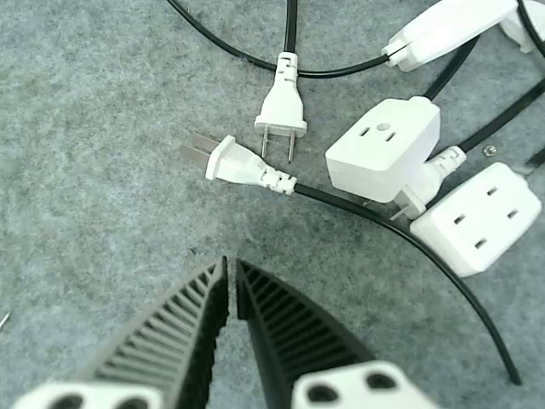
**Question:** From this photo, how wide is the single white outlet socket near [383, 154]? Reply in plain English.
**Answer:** Around 2.7 centimetres across.

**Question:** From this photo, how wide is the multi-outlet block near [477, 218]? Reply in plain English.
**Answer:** Around 2.7 centimetres across.

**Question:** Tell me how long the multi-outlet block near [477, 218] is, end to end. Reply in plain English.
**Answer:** I make the multi-outlet block near [477, 218] about 4.0 centimetres.

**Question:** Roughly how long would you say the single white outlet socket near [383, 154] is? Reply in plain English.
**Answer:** Maybe 4.0 centimetres.

